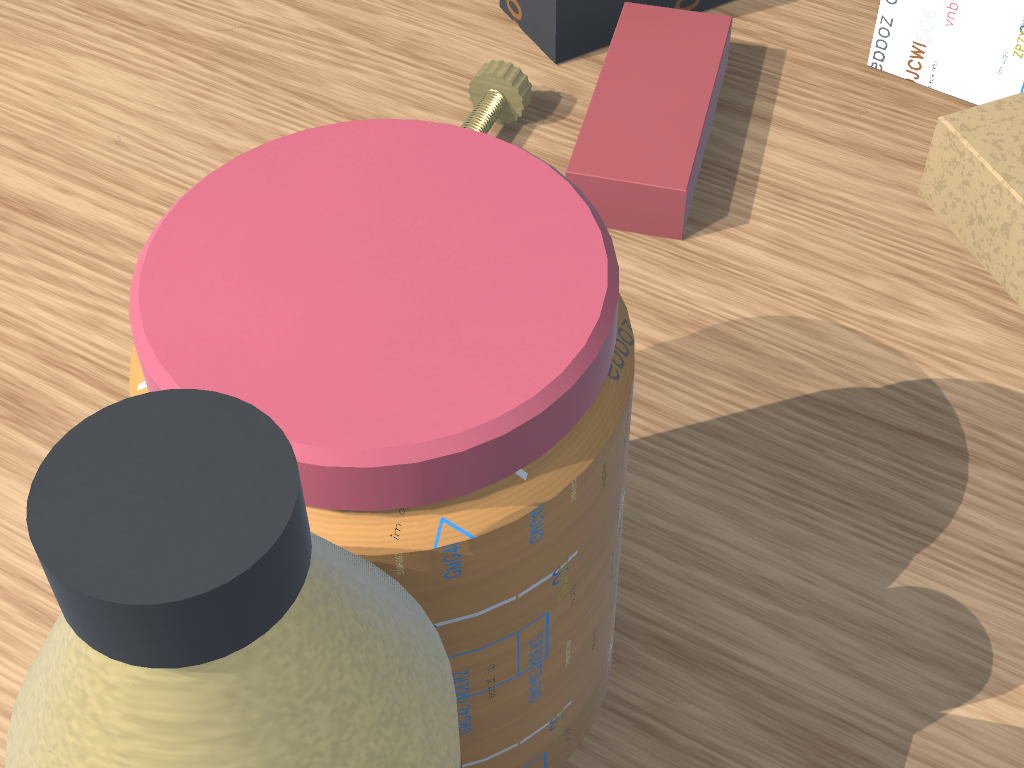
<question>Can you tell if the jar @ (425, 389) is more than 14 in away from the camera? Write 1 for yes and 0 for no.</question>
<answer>0</answer>
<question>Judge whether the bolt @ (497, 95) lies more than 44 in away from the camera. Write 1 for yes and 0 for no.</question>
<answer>0</answer>
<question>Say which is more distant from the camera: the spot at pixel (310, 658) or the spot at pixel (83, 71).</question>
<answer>The spot at pixel (83, 71).</answer>
